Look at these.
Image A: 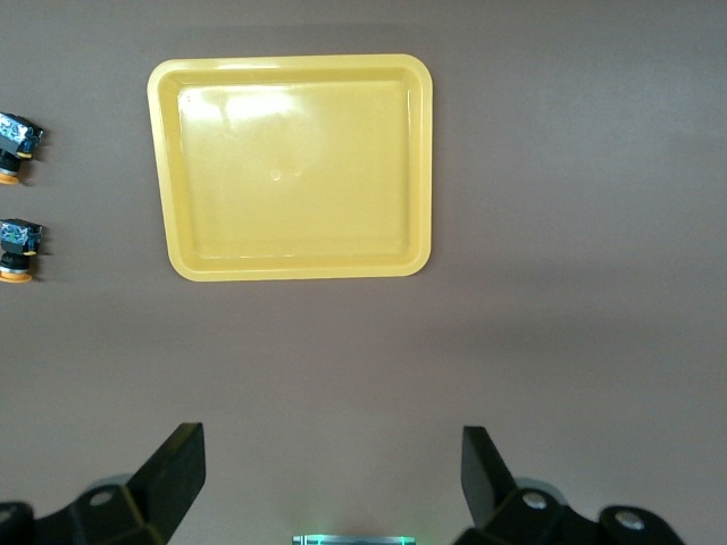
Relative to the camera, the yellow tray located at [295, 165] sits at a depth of 56cm.
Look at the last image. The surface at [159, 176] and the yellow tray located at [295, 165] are 17cm apart.
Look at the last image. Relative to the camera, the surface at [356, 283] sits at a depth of 60cm.
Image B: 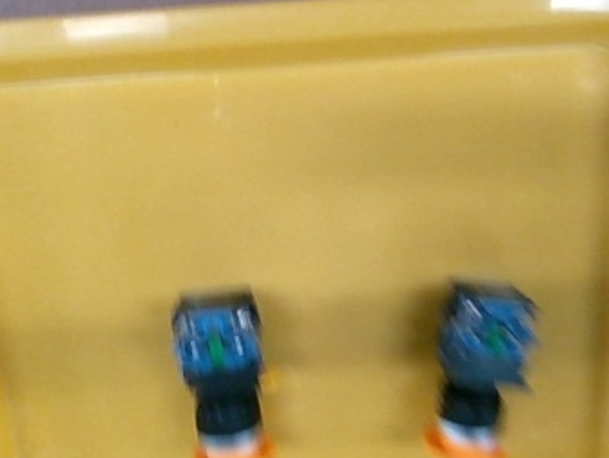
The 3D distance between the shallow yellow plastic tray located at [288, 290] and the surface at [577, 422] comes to 16cm.
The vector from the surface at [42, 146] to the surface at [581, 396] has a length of 28cm.
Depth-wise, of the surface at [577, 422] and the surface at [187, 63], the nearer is the surface at [187, 63].
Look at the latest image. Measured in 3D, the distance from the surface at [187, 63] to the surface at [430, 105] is 11cm.
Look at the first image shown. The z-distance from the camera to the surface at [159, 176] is 54cm.
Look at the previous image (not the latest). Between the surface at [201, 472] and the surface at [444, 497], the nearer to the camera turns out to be the surface at [201, 472].
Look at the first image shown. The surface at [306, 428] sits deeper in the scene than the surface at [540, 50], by 12cm.
